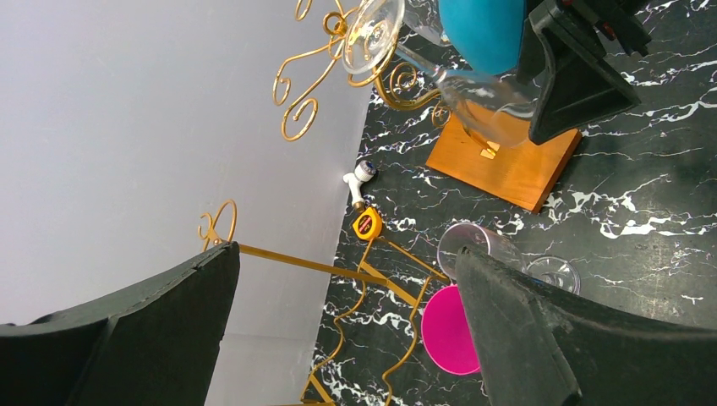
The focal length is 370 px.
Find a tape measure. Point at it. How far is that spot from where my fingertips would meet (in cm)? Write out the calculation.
Where the fingertips would meet: pixel (345, 250), depth ≈ 14.9 cm
Tape measure: pixel (367, 224), depth ≈ 71.5 cm
Forward = object depth − fingertip depth = 71.5 − 14.9 = 56.6 cm
Right of the fingertips ≈ 3.3 cm
Down from the fingertips ≈ 1.7 cm
Total distance = √(forward² + right² + down²) = √(56.6² + 3.3² + 1.7²) = 56.7 cm
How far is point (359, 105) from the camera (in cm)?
84.8
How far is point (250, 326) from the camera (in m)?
0.67
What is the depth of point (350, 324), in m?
0.70
